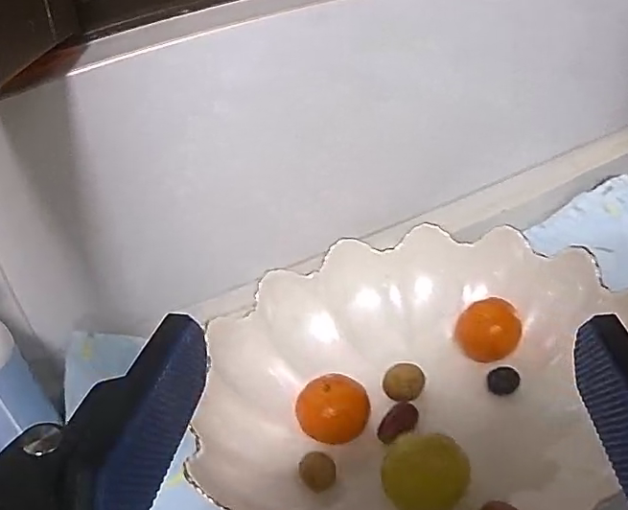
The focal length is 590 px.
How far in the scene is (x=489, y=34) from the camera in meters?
0.428

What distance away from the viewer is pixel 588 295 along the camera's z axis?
358 millimetres

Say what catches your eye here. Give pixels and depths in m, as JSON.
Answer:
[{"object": "scalloped pearl-white shell-shaped bowl", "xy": [427, 312], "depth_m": 0.428}, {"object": "round yellow-green fruit", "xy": [424, 475], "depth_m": 0.285}]

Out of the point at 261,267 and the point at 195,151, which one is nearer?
the point at 195,151

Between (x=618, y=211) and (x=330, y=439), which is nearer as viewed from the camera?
(x=330, y=439)

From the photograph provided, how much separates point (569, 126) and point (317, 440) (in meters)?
0.365

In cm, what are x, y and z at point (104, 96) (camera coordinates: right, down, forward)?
(-13.2, -9.4, 34.2)

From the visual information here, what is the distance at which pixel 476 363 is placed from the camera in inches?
15.35

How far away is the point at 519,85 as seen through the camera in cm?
46.2

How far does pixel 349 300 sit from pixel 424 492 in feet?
0.588

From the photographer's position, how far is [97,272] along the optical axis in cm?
39.2

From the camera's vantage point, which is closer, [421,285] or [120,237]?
[120,237]

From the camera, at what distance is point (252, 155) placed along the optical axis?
1.311ft

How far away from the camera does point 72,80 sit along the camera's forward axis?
32.9 centimetres

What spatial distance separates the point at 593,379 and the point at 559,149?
18.32 inches

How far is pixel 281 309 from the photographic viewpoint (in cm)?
42.1

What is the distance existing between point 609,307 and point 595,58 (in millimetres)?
273

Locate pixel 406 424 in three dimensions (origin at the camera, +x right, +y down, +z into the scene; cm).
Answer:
(5.4, 10.5, 35.1)
